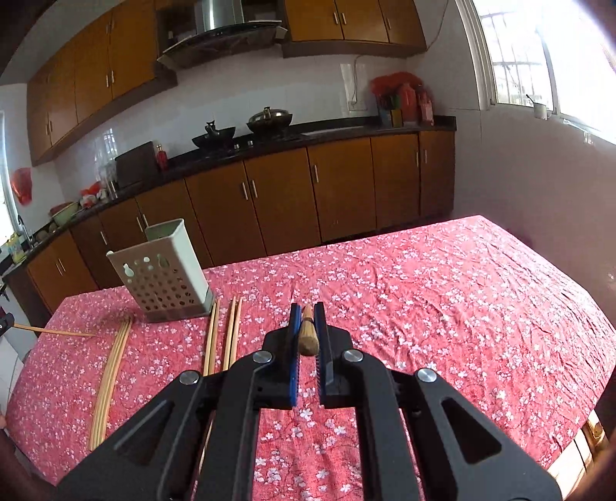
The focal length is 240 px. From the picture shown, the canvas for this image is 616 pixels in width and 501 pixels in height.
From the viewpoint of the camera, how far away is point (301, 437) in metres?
0.174

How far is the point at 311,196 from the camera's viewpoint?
148.2cm

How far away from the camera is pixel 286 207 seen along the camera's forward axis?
1.489 meters

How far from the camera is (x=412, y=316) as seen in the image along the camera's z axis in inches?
11.22

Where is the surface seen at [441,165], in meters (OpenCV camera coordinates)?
(1.021, -0.644, 1.527)

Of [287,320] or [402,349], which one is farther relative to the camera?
[287,320]

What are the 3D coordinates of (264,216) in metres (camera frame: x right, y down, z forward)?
(-0.272, -0.214, 1.489)

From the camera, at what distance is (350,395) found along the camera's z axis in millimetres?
65

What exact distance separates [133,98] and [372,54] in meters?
2.028

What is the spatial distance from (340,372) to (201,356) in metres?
0.269

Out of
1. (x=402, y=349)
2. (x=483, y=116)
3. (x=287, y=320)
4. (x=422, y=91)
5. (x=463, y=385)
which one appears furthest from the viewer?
(x=422, y=91)

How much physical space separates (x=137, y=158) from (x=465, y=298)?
2232mm

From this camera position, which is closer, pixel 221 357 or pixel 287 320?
pixel 221 357

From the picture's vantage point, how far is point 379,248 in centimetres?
44.6

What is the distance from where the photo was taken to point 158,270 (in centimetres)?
29.1

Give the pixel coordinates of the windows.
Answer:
(539,58)

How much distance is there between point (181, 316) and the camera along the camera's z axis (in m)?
0.339

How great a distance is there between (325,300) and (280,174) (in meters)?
1.178
